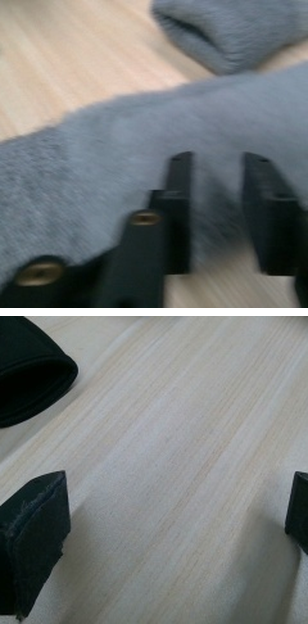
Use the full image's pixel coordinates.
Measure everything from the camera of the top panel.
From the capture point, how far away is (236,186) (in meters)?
0.112

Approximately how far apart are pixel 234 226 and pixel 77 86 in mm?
142

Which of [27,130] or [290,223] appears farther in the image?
[27,130]

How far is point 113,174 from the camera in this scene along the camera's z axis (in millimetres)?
122

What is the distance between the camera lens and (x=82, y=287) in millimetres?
63

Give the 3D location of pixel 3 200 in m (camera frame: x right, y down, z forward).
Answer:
(-0.061, 0.019, 0.122)

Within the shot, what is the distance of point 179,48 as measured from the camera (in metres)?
0.199

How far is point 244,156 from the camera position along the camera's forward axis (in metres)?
0.098

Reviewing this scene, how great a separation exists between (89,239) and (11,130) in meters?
0.114

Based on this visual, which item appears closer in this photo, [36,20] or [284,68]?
[284,68]

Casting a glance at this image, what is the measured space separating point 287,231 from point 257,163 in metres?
0.027

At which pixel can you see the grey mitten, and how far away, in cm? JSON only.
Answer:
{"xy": [207, 147], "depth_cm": 12.6}

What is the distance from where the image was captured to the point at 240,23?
0.150 metres

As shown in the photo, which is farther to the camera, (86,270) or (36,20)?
(36,20)

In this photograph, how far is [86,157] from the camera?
0.137 meters

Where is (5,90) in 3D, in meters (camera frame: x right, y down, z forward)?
(-0.099, -0.043, 0.202)

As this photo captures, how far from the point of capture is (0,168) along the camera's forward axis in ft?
0.448

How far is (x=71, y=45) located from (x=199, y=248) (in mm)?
180
